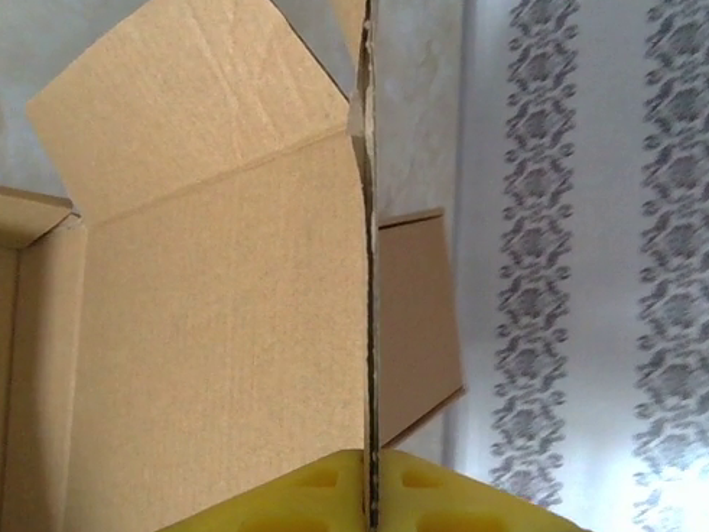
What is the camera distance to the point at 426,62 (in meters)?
0.533

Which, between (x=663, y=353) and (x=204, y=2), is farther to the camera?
(x=663, y=353)

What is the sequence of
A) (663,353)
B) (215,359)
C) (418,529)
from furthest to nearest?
(663,353), (215,359), (418,529)

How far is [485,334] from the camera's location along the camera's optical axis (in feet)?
1.919

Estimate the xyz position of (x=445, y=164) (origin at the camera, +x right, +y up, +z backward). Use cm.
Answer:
(9.0, 10.1, -56.1)

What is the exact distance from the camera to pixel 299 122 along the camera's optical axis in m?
0.152

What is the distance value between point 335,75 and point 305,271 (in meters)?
0.313

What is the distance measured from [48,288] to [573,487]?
0.481 metres

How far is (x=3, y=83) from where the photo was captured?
9.96 inches

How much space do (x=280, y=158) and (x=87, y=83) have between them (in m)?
0.071

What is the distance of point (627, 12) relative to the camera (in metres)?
0.526

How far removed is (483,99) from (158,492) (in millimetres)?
534

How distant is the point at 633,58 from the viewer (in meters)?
0.520

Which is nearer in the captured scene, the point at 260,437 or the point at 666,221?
the point at 260,437

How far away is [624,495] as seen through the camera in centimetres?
49.4

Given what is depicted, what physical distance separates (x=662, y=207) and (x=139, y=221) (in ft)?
1.505

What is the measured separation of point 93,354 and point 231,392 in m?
0.074

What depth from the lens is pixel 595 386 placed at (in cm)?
51.7

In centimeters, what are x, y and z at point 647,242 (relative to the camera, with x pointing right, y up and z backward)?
(26.1, 2.1, -50.1)

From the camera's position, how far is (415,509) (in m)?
0.071

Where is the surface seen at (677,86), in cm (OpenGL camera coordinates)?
(28.6, 15.9, -49.6)

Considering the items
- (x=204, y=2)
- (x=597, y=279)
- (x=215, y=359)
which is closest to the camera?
(x=204, y=2)

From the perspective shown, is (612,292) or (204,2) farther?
(612,292)
